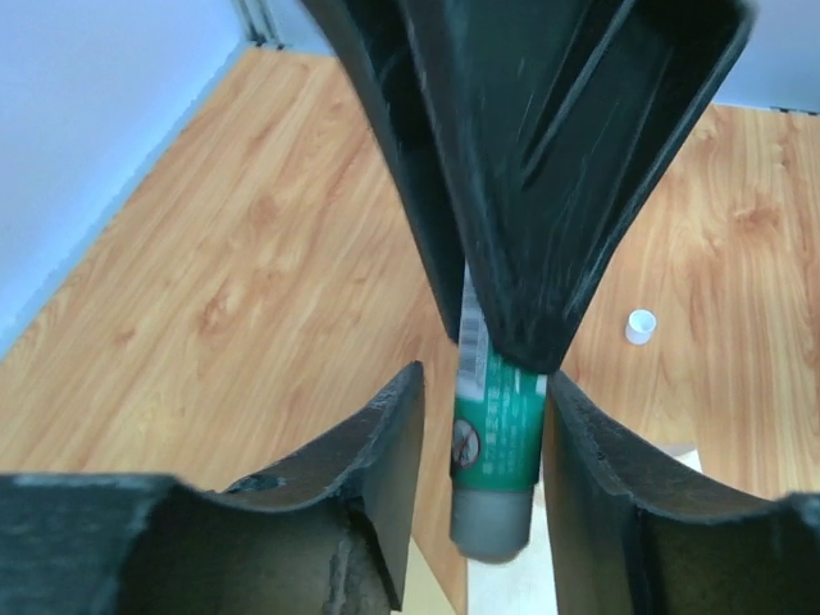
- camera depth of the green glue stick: 11 cm
